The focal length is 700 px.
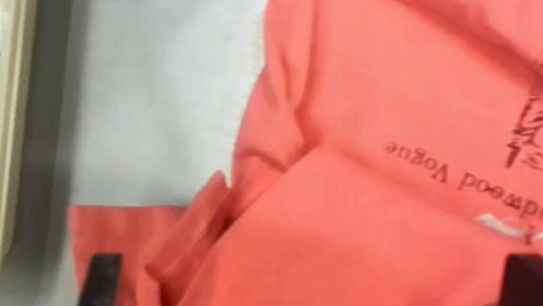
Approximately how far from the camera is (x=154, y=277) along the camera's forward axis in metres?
0.35

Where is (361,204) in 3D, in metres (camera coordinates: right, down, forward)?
(0.041, 0.025, 0.336)

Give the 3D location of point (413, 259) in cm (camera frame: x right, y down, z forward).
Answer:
(6.5, 5.0, 33.4)

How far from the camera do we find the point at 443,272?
33.2 centimetres

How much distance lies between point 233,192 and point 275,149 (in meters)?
0.03

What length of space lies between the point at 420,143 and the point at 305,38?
0.07 meters

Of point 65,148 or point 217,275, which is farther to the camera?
point 65,148

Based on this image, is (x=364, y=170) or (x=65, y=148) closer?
(x=364, y=170)

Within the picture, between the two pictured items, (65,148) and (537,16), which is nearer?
(537,16)

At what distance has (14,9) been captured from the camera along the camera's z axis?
1.148 ft

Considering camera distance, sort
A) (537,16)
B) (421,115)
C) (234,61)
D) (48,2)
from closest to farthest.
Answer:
(537,16)
(421,115)
(234,61)
(48,2)

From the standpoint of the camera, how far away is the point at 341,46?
0.34m

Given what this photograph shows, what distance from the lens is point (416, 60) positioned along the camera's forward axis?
13.15 inches

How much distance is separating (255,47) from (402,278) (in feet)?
0.45

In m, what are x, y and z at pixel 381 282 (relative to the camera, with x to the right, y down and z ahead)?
(0.051, 0.062, 0.339)

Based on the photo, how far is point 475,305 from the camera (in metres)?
0.33

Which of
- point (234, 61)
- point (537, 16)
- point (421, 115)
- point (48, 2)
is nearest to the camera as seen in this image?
point (537, 16)

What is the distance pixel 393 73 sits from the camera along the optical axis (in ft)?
1.11

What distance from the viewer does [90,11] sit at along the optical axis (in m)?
0.40

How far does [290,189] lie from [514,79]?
10.9 centimetres

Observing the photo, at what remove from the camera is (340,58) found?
0.34m

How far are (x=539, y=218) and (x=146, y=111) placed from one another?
0.20 meters

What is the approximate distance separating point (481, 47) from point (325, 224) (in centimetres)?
10.4
